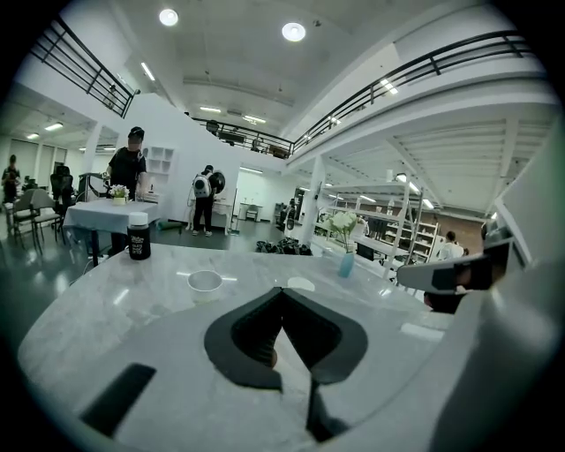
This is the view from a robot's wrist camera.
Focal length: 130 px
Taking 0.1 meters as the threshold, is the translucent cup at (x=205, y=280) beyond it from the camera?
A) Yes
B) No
A
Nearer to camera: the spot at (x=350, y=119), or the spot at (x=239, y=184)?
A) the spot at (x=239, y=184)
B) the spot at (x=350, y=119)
B
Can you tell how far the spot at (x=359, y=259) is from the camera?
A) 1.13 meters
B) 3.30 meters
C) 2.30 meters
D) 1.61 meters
C
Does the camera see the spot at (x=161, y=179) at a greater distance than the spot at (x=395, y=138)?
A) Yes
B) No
A
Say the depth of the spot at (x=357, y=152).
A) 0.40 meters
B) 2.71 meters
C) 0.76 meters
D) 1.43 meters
B
